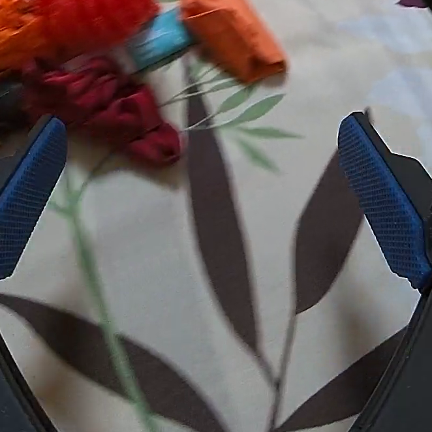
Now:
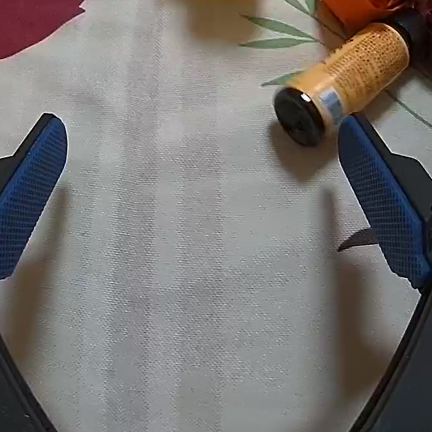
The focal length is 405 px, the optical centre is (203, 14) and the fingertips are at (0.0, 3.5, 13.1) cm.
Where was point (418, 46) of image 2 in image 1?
[12, 114]
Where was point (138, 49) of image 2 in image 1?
out of view
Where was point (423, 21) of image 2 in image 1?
[18, 87]
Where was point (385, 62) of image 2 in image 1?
out of view
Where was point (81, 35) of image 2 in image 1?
out of view
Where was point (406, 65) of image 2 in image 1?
out of view
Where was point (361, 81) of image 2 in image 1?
out of view
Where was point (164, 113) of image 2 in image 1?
out of view
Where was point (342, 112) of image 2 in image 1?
out of view
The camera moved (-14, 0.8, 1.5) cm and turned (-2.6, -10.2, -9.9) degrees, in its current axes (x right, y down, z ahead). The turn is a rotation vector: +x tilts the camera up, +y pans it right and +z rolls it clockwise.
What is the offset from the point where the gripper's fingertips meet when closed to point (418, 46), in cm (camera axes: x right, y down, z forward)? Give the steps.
In image 1: (12, 114)
Lens distortion: too large to triangulate
Depth by eye ≈ 13.6 cm
Right of the camera ≈ 8.1 cm
Down from the camera ≈ 1.2 cm
Offset = (right, down, depth) - fingertips = (8.1, 1.2, 13.6) - (0.0, 3.5, 13.1) = (8.1, -2.3, 0.5) cm
If I closed now, would that point be between the fingertips? no
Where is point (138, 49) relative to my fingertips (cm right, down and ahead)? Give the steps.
In image 1: out of view, so can't triangulate
Depth by eye ≈ 15.8 cm
Right of the camera = (x - centre x) * depth / focal length = (138 - 203) * 15.8 / 405 = -2.5 cm
Down from the camera = (y - centre y) * depth / focal length = (49 - 14) * 15.8 / 405 = 1.4 cm
Offset = (right, down, depth) - fingertips = (-2.5, 1.4, 15.8) - (0.0, 3.5, 13.1) = (-2.5, -2.1, 2.7) cm
If I closed now, would that point be between the fingertips? no
